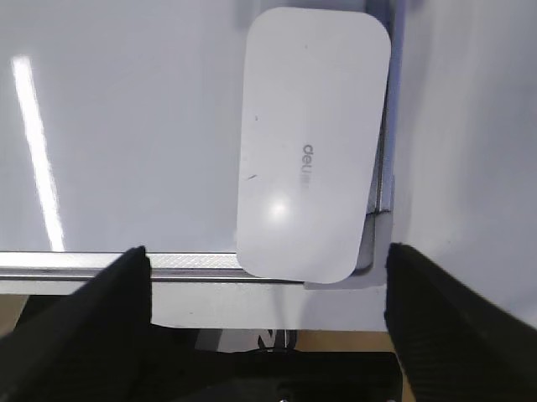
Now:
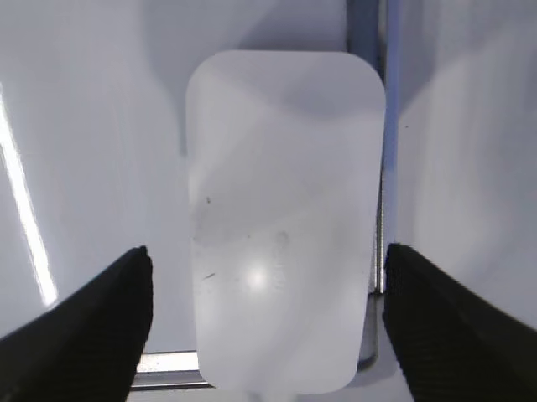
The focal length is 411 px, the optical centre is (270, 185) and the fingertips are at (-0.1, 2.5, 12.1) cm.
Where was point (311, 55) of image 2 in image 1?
[339, 15]
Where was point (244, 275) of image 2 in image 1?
[278, 177]
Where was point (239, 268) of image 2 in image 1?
[275, 172]
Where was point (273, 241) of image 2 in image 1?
[301, 152]
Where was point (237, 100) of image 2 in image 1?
[282, 45]
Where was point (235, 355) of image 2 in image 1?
[267, 245]
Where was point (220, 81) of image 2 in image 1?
[271, 30]
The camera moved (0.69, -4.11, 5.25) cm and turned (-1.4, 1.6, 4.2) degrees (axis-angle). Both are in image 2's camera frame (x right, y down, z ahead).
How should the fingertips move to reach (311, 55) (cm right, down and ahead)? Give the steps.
In image 1: (339, 15)
Lens distortion: small
With the camera's turn undone = (339, 15) rotated by (1.4, -1.6, -4.2) degrees = (315, 0)
Shift in y = 0 − 55 = -55 px
Pixels from centre = 0 − 185 = -185 px
Depth = (focal length × move down − pixels from centre × move ahead) / shift = (411 × (-4.11) − (-185) × 5.25) / (-55) = (-1689.21 − (-971.25)) / (-55) = -717.96 / (-55) = 13.1 cm
Right of the camera = (x − centre x) × depth / focal length = (311 − 270) × 13.1 / 411 = 1.3 cm
Down from the camera = (y − centre y) × depth / focal length = (55 − 185) × 13.1 / 411 = -4.1 cm
From the fingertips = (right, down, depth) − fingertips = (1.3, -4.1, 13.1) − (-0.1, 2.5, 12.1) = (1.4, -6.6, 1.0) cm
If I closed now, would that point be between the fingertips? no
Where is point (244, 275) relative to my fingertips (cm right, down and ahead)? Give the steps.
In image 1: (278, 177)
Lens distortion: small
With the camera's turn undone = (278, 177) rotated by (1.4, -1.6, -4.2) degrees = (266, 167)
Shift in y = 167 − 275 = -108 px
Pixels from centre = 167 − 185 = -18 px
Depth = (focal length × move down − pixels from centre × move ahead) / shift = (411 × (-4.11) − (-18) × 5.25) / (-108) = (-1689.21 − (-94.5)) / (-108) = -1594.71 / (-108) = 14.8 cm
Right of the camera = (x − centre x) × depth / focal length = (244 − 270) × 14.8 / 411 = -0.9 cm
Down from the camera = (y − centre y) × depth / focal length = (275 − 185) × 14.8 / 411 = 3.2 cm
From the fingertips = (right, down, depth) − fingertips = (-0.9, 3.2, 14.8) − (-0.1, 2.5, 12.1) = (-0.8, 0.7, 2.7) cm
If I closed now, would that point be between the fingertips? no
